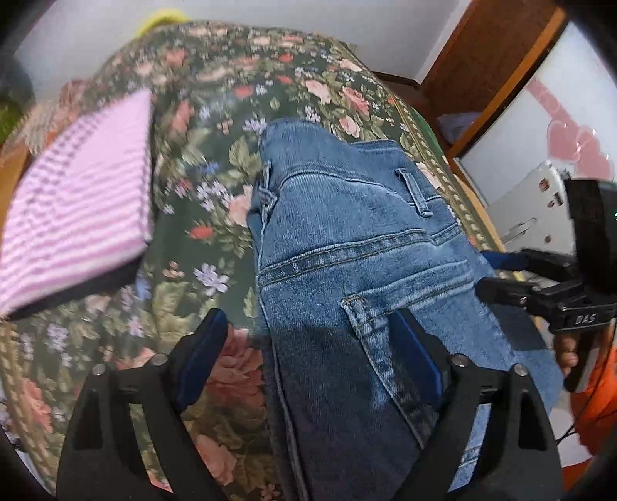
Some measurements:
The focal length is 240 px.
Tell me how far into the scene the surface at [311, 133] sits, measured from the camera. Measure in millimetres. It's roughly 161 mm from the lens.
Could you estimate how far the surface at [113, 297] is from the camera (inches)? Maybe 6.0 in.
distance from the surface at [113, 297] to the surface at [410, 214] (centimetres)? They're about 25.0 cm apart.
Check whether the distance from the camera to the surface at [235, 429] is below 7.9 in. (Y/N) Y.
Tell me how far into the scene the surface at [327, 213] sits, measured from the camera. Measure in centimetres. Roughly 12.5 cm from the viewpoint.
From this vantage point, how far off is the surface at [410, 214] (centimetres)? Roughly 15.0 cm.
